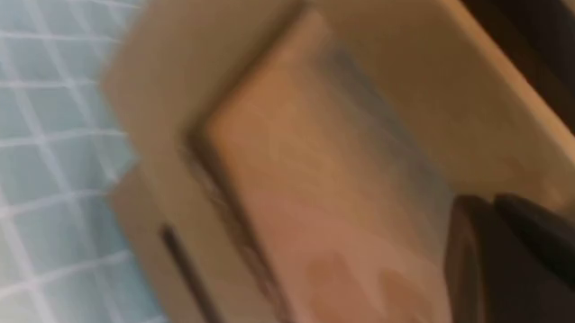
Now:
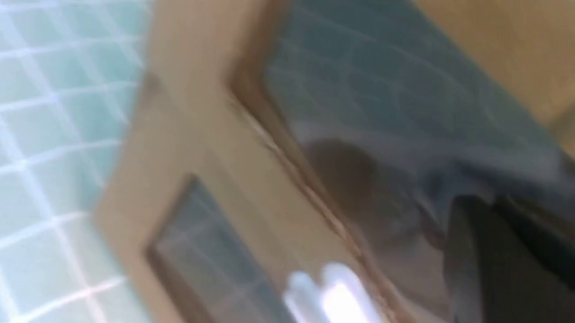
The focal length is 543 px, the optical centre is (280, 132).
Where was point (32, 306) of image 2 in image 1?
[47, 276]
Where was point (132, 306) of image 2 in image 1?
[134, 287]
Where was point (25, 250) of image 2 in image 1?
[39, 223]
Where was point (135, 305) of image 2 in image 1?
[137, 287]
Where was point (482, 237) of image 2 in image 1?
on the gripper
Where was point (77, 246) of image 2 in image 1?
[85, 225]
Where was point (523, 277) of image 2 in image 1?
on the gripper
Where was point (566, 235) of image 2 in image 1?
on the gripper
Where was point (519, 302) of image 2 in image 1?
on the gripper
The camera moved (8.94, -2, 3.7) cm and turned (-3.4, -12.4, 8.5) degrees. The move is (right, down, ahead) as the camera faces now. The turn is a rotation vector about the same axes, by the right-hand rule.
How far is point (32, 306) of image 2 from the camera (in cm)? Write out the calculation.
Same point in image 1: (47, 276)
Lens distortion: small
Without the rotation = (47, 276) rotated by (3.4, 12.4, -8.5) degrees = (197, 256)
Parallax in x = 197 - 32 = 165 px
Pixels from centre = 197 - 280 = -83 px
Depth = (focal length * move right - pixels from centre * move ahead) / parallax = (543 * 8.94 - (-83) * 3.7) / 165 = (4854.42 - (-307.1)) / 165 = 5161.52 / 165 = 31.3 cm
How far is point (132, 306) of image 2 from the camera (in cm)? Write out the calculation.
Same point in image 1: (134, 287)
Lens distortion: small
Without the rotation = (134, 287) rotated by (3.4, 12.4, -8.5) degrees = (277, 259)
Parallax in x = 277 - 132 = 145 px
Pixels from centre = 277 - 280 = -3 px
Depth = (focal length * move right - pixels from centre * move ahead) / parallax = (543 * 8.94 - (-3) * 3.7) / 145 = (4854.42 - (-11.1)) / 145 = 4865.52 / 145 = 33.6 cm
